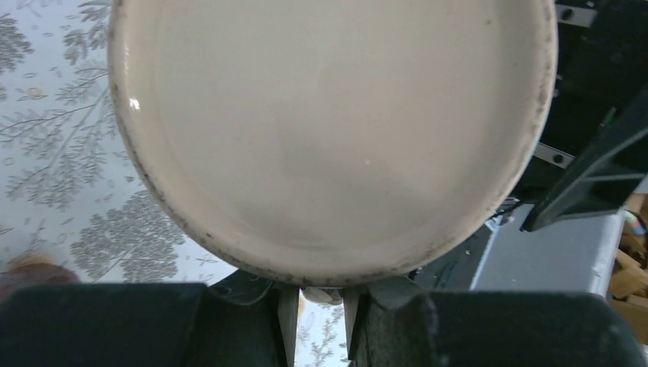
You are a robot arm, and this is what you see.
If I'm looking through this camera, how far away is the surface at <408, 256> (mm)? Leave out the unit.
83
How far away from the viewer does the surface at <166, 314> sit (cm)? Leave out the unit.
3.2
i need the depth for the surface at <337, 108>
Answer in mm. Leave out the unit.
90
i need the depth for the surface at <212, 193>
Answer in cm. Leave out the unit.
9.0
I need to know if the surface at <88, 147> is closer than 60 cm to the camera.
yes
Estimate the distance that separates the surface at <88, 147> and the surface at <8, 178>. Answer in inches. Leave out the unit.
2.4
